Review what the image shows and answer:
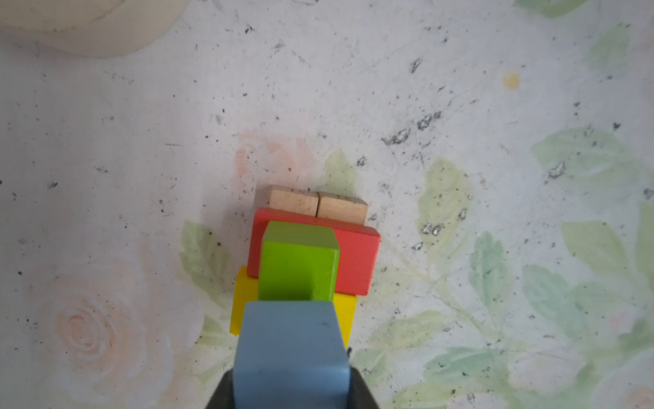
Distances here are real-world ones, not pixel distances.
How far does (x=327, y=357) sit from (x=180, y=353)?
0.145m

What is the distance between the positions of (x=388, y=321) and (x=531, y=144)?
0.118 metres

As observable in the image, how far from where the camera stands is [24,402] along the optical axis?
0.178 meters

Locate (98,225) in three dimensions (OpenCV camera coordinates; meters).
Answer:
(-0.132, 0.011, 0.162)

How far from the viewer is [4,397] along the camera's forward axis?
0.580 feet

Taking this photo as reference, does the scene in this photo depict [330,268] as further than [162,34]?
No

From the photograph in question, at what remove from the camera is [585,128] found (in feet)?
0.578

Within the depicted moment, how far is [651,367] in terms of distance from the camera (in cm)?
20.7

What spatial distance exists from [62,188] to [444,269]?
222mm

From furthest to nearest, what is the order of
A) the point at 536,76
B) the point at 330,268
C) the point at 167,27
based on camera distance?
the point at 536,76 → the point at 167,27 → the point at 330,268

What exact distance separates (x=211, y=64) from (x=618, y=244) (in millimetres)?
240

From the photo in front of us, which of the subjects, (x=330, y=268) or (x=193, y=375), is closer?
(x=330, y=268)

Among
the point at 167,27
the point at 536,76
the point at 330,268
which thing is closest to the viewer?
the point at 330,268

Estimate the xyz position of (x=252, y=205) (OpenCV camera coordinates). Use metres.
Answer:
(-0.043, 0.001, 0.168)

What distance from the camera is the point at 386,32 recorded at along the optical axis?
159 millimetres

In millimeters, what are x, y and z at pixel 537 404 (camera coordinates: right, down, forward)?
(131, 119, 207)

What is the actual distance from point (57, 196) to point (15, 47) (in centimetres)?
7.4

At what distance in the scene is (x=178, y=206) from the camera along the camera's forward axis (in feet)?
0.539

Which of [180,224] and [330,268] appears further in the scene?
[180,224]

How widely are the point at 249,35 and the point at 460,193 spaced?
135mm

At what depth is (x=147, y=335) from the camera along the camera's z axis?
177 millimetres

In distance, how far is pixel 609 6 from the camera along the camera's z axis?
0.166 meters

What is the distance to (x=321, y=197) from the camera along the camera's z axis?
6.15 inches
